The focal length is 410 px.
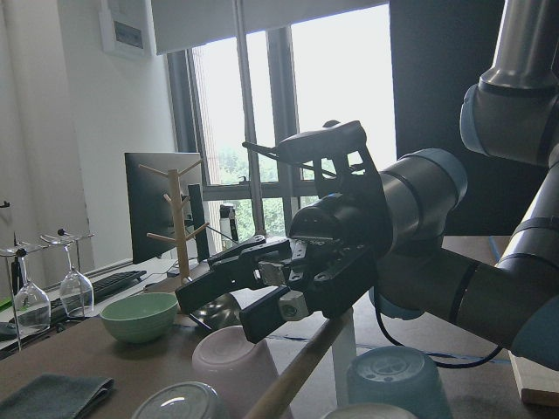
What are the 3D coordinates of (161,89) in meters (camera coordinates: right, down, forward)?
(-0.900, -0.928, 3.079)

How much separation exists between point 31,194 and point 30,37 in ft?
3.00

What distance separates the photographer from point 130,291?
134.3 cm

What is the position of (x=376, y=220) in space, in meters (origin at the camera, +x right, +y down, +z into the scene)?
(0.092, 0.008, 0.387)

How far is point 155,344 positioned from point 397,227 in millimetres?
485

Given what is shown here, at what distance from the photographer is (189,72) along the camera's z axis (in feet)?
10.65

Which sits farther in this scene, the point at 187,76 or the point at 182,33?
the point at 187,76

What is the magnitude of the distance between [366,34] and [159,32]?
141.2 cm

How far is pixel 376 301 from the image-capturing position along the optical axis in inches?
19.74

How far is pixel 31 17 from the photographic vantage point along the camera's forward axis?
2270 mm

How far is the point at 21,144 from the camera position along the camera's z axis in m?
2.43

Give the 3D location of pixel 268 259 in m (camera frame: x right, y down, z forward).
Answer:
(-0.010, 0.043, 0.361)

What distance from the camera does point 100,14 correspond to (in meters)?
2.49

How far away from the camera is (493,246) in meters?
1.15

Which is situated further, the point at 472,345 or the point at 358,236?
the point at 472,345

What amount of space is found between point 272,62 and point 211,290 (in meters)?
2.80

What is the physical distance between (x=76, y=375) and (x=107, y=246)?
210.3 cm

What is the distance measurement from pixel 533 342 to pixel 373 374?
20.1cm

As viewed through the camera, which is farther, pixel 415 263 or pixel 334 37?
pixel 334 37

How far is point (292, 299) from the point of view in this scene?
11.03 inches

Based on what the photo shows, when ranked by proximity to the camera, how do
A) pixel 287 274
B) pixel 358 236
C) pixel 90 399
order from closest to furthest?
1. pixel 287 274
2. pixel 358 236
3. pixel 90 399

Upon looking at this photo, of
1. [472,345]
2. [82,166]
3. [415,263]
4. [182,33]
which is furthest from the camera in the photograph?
[182,33]

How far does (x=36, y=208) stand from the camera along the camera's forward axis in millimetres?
2510
